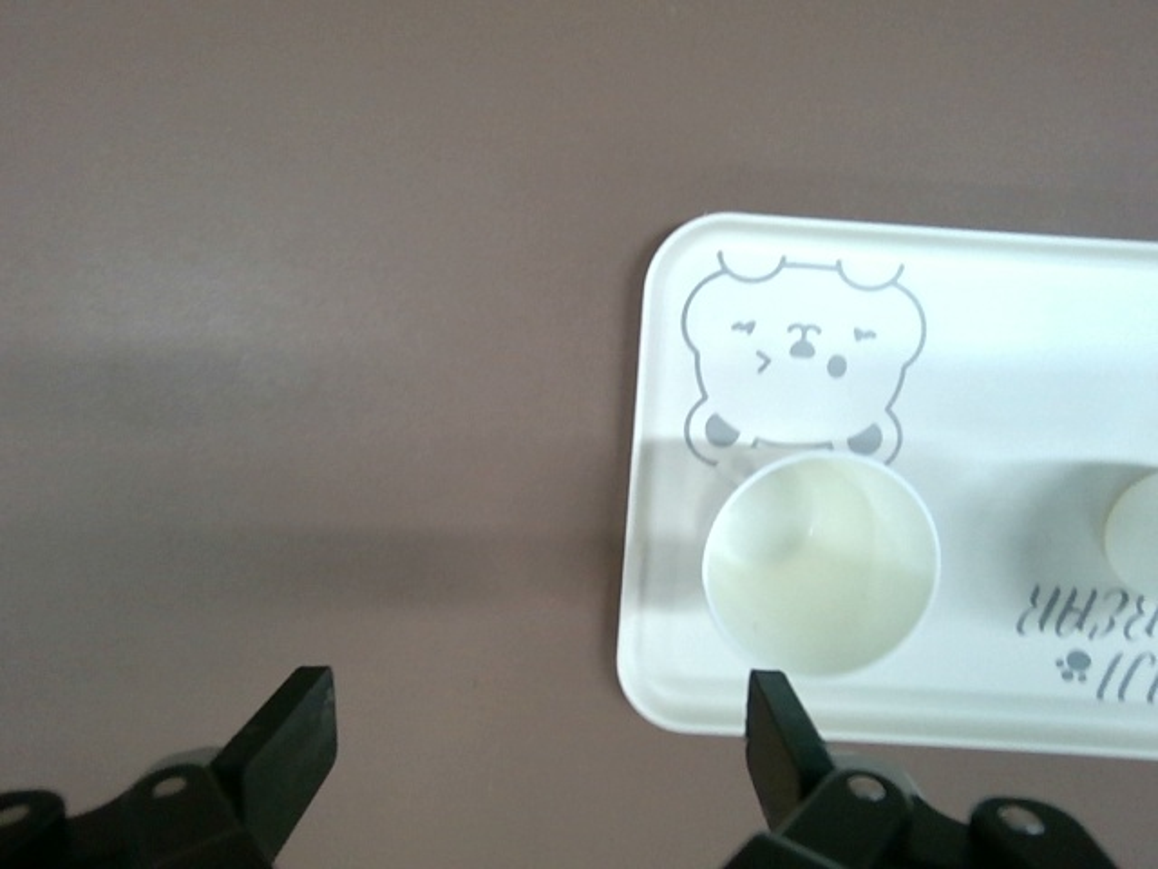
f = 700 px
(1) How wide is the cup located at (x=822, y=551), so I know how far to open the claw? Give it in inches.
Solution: 3.7 in
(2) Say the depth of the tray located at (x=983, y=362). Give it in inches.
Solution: 11.7 in
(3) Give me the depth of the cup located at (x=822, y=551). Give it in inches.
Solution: 12.0 in
